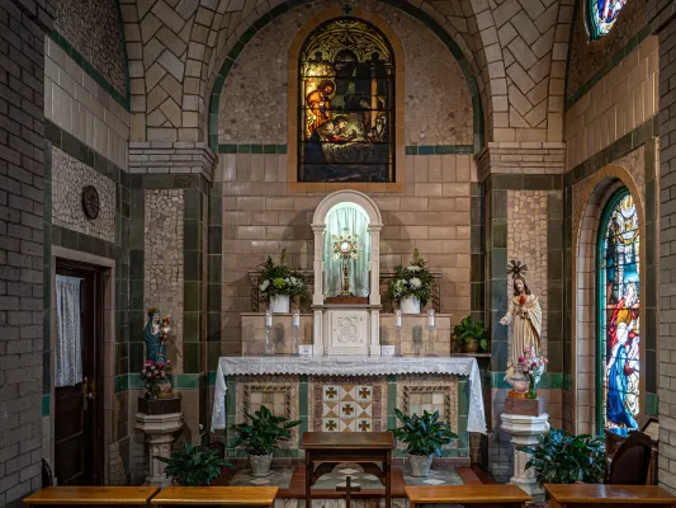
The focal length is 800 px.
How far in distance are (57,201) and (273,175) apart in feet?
12.7

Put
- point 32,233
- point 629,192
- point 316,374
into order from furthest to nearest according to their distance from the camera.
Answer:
point 316,374 > point 629,192 > point 32,233

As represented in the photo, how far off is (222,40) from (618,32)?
5022 mm

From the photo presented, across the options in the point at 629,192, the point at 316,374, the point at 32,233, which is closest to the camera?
the point at 32,233

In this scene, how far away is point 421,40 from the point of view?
11.2 meters

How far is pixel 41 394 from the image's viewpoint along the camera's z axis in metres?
6.22

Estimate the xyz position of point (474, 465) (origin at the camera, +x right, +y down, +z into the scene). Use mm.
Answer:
(1762, 2717, 10279)

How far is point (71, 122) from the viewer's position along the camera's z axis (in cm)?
798

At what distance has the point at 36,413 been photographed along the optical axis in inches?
240

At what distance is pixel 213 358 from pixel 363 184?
3108 millimetres

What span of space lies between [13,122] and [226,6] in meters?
4.90

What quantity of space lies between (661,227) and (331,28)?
254 inches

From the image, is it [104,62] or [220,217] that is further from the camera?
[220,217]

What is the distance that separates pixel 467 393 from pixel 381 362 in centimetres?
112

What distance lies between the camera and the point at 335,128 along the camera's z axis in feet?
36.7

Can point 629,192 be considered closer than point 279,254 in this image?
Yes

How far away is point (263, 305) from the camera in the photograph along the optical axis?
35.5 feet

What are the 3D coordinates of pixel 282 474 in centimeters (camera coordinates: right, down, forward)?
(-65, 257, 936)

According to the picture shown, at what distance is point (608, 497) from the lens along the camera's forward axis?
5501mm

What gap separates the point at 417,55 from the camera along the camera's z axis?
11.1m

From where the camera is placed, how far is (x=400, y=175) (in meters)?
11.0

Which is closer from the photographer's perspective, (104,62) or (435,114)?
(104,62)

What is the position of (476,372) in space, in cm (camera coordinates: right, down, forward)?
(169, 145, 974)
